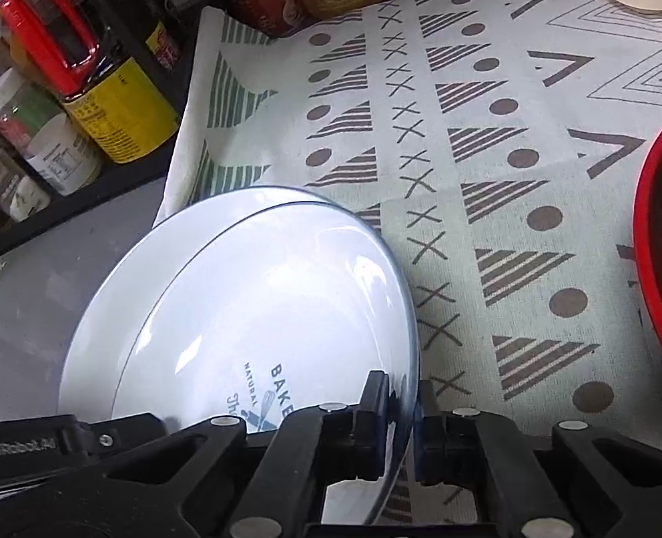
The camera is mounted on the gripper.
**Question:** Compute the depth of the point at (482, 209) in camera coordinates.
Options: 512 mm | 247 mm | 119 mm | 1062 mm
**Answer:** 247 mm

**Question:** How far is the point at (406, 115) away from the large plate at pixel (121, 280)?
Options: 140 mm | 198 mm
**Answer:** 198 mm

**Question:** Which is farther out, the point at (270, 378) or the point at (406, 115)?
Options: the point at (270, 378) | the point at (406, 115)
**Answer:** the point at (406, 115)

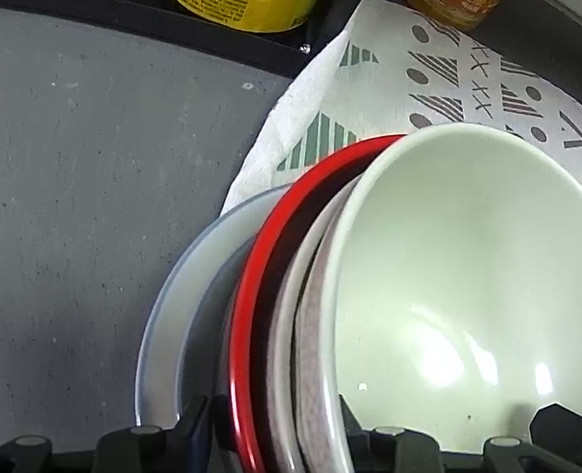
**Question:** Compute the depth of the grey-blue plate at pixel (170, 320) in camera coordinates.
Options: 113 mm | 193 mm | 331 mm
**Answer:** 193 mm

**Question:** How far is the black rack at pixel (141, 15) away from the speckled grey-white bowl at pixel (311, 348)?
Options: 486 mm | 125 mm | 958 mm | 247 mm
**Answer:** 247 mm

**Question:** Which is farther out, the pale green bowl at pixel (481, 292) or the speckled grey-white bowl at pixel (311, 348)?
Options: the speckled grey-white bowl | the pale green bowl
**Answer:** the pale green bowl

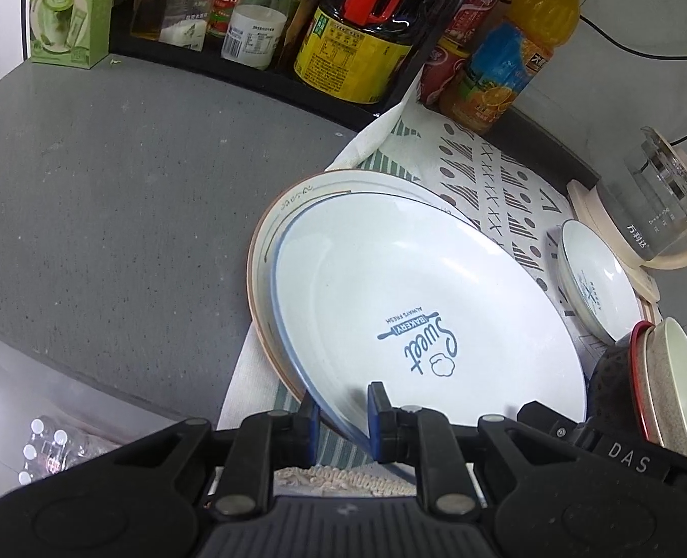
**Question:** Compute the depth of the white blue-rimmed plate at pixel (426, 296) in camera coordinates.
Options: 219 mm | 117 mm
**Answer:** 219 mm

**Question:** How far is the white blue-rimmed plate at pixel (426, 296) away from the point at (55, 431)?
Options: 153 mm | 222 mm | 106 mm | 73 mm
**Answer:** 222 mm

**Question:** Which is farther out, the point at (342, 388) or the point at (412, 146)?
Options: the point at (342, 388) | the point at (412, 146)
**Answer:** the point at (412, 146)

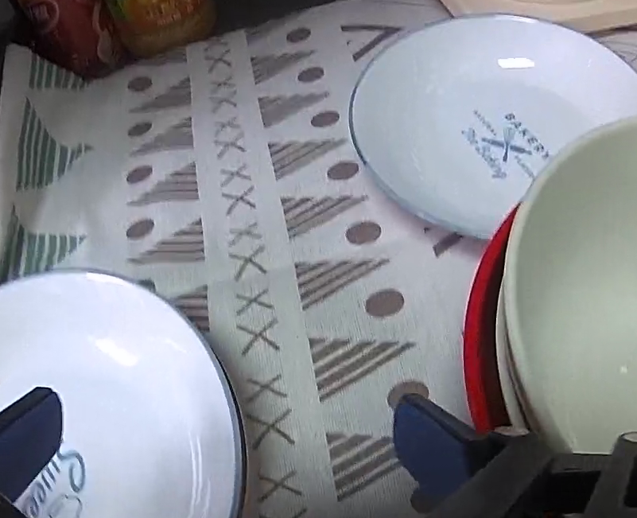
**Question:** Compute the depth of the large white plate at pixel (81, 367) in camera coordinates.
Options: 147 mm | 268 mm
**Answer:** 268 mm

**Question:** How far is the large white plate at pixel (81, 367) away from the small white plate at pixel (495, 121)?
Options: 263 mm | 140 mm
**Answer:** 263 mm

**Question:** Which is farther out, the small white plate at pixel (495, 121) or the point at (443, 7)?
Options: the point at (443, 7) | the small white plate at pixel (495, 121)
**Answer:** the point at (443, 7)

